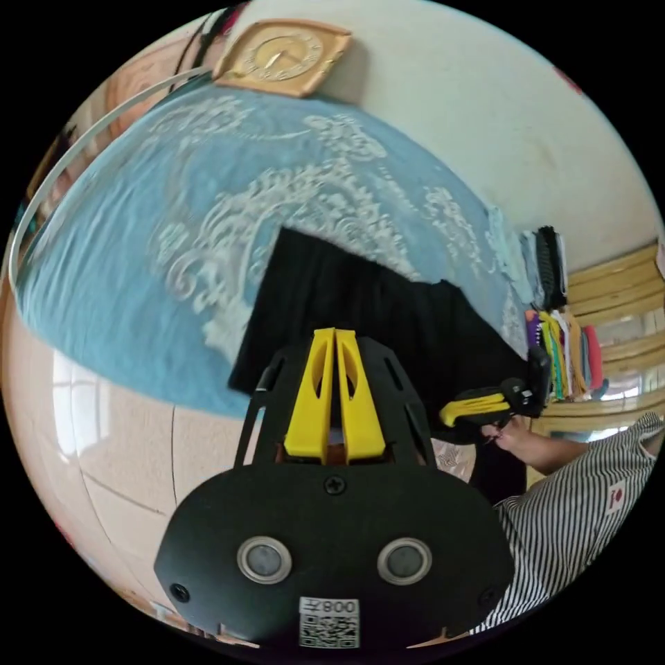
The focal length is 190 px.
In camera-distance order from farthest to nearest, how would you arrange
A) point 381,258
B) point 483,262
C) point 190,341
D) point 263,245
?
point 483,262
point 381,258
point 263,245
point 190,341

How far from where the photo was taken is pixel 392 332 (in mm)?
298

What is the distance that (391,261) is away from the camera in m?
0.370

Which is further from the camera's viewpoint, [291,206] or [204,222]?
[291,206]

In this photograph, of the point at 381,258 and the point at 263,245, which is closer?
the point at 263,245

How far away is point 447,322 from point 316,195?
370mm

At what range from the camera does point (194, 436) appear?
67.5 centimetres

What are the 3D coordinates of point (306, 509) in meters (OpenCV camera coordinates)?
(-0.008, 0.047, 0.041)

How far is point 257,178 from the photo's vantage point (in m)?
0.275

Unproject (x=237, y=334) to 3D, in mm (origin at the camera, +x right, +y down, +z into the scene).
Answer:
(-127, -7, 234)

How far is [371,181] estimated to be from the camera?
39.7cm

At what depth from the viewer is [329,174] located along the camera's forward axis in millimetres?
345

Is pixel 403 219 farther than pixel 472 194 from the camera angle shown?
No

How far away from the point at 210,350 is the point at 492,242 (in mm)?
1175

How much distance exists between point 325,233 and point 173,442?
40.51 inches

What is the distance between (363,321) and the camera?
0.917ft

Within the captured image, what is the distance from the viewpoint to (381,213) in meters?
0.386

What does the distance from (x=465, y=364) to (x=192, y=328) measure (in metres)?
0.531

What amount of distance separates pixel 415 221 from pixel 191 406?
616 mm

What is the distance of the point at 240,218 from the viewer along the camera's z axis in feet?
0.835

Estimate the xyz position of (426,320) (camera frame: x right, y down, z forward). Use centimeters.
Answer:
(16.5, -3.5, 33.1)

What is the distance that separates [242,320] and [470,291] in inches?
23.71

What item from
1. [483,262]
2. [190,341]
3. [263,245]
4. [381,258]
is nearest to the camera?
[190,341]
